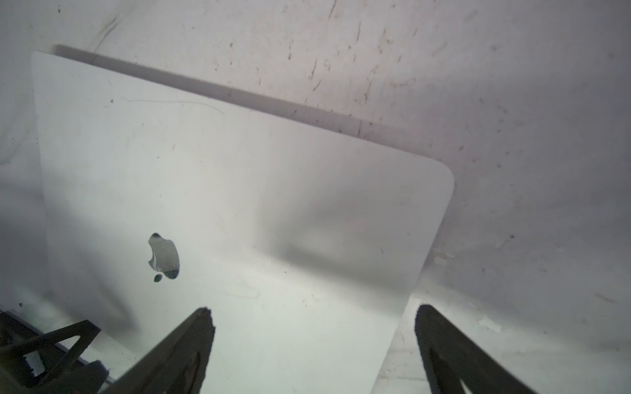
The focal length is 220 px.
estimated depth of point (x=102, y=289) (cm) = 19
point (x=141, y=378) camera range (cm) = 6
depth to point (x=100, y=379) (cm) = 15
